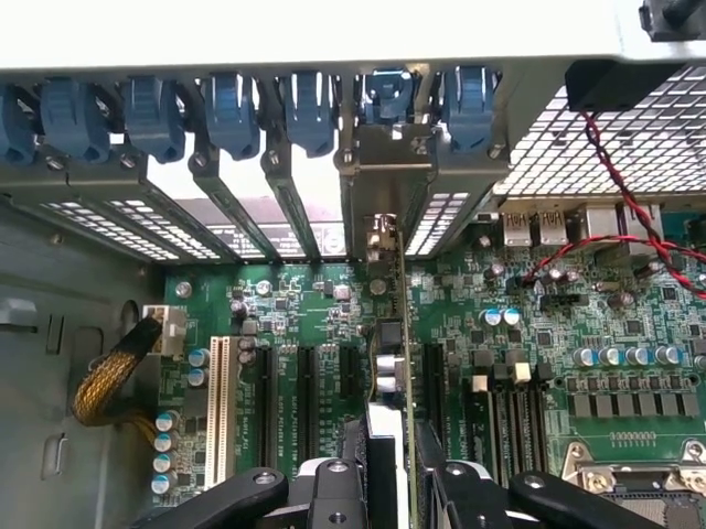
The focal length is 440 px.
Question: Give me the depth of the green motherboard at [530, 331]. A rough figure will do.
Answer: Roughly 22 cm from the viewpoint.

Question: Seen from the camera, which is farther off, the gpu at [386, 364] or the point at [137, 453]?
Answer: I'd go with the point at [137, 453].

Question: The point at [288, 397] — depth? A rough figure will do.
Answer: Somewhere near 21 cm.

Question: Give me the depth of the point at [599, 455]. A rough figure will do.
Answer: Around 20 cm.

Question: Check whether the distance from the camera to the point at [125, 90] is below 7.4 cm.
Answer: no

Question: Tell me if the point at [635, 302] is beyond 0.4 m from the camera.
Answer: no

